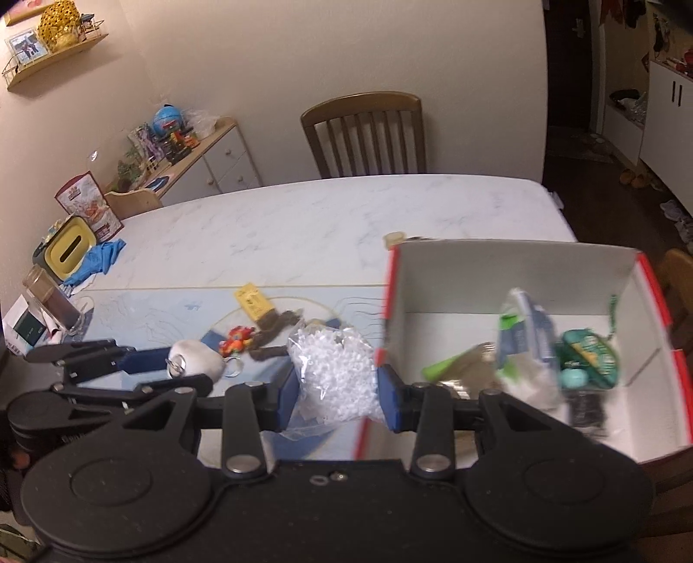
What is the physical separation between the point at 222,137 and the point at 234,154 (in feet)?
0.33

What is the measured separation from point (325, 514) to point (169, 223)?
85.2cm

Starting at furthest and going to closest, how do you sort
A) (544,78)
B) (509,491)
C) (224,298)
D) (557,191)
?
(557,191) > (544,78) > (224,298) > (509,491)

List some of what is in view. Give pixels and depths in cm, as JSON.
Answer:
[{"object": "plush", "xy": [197, 362], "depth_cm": 19.9}, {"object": "tissue box", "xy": [69, 251], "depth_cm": 68.2}, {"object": "marble table", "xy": [303, 221], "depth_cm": 57.7}, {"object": "chair", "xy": [366, 130], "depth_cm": 114.3}, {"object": "red box", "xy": [511, 269], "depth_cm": 30.0}]

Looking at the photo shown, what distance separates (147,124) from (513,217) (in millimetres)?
1426

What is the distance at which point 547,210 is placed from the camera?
452mm

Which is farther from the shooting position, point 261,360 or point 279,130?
point 279,130

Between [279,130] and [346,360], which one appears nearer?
[346,360]

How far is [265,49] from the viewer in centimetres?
95.4

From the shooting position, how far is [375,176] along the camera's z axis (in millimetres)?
624

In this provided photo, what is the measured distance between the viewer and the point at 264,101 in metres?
1.14

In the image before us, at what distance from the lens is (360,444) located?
19.7cm

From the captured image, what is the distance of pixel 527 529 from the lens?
0.113ft

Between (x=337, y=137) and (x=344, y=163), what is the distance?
4.54 inches

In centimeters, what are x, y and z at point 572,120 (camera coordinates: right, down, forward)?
(209.2, -157.5, 200.5)

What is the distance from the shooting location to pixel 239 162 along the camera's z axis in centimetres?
126.9

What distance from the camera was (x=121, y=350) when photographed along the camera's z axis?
20.2 cm

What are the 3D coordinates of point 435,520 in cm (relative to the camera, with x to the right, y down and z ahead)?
(1.6, 3.7, 4.2)
